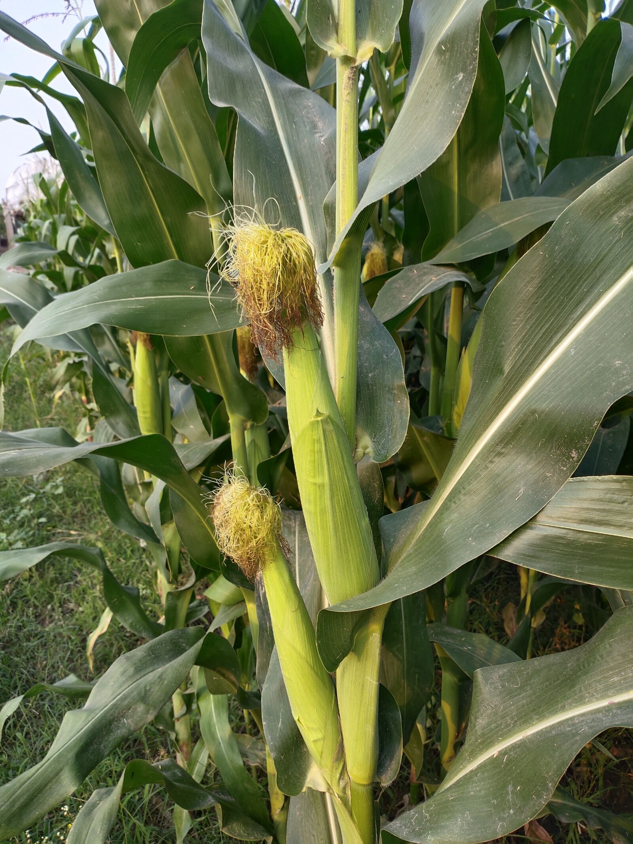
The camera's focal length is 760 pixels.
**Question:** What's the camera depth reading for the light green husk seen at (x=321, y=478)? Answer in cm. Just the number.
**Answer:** 43.4

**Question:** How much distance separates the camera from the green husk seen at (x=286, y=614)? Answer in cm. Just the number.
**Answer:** 48.6

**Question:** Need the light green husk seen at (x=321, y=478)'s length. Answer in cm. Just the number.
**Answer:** 33.1

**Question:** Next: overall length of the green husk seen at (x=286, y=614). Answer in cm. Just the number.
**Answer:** 21.7

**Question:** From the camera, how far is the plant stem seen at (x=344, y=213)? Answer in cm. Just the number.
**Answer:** 44.6

